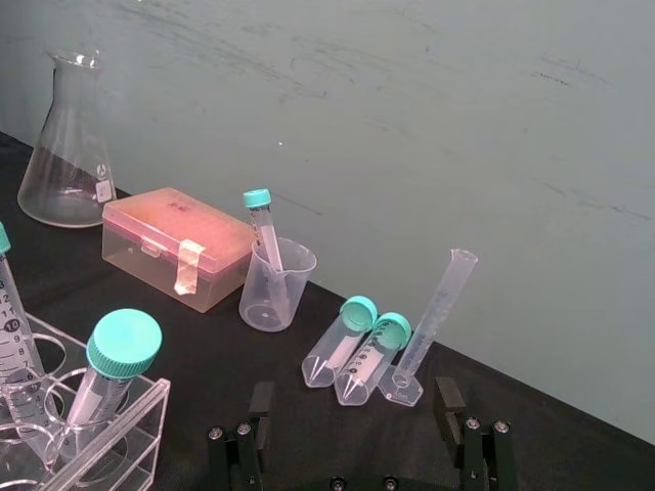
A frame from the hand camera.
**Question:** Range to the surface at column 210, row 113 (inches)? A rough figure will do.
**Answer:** About 29 in.

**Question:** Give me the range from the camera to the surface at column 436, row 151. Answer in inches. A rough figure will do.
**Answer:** About 24 in.

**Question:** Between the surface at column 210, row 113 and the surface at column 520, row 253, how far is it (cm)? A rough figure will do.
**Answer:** About 59 cm.

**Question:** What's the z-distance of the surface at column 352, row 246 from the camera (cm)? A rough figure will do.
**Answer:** About 72 cm.

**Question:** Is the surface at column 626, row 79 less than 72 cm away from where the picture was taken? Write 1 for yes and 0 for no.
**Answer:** 1

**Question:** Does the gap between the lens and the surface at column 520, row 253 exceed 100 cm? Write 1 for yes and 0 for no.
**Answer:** 0

